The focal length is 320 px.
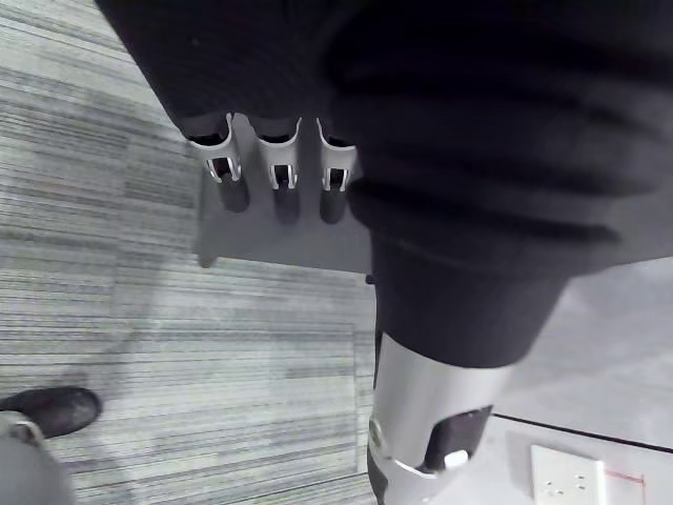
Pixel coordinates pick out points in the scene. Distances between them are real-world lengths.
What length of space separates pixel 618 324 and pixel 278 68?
1.883ft

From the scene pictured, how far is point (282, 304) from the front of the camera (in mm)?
661

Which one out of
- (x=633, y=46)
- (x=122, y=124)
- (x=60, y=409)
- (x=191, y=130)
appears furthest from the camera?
(x=122, y=124)

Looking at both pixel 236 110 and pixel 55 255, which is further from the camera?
pixel 55 255

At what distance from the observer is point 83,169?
0.530 meters

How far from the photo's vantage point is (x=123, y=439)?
50.8 centimetres

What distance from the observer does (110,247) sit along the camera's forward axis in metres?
0.534

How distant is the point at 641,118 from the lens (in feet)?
0.157

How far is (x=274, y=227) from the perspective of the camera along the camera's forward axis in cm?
22.2

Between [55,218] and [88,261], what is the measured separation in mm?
81

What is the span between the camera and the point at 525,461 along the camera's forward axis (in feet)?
1.783

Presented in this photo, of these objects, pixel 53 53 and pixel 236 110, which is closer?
pixel 236 110

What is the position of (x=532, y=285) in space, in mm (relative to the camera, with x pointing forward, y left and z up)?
(63, -37, -5)

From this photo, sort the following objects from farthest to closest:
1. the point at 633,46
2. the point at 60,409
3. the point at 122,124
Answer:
the point at 122,124 > the point at 60,409 > the point at 633,46

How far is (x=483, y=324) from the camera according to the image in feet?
0.212

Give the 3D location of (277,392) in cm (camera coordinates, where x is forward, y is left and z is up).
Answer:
(63.0, 13.4, -25.8)

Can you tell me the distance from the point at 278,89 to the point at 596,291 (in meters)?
0.574

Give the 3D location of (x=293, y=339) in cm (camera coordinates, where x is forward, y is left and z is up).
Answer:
(66.3, 10.6, -16.0)

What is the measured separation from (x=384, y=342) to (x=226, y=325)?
58.1 centimetres

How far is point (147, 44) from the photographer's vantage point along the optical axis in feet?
0.219

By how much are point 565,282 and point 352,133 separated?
54mm

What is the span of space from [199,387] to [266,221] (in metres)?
0.478

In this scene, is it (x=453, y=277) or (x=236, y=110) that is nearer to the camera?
(x=453, y=277)
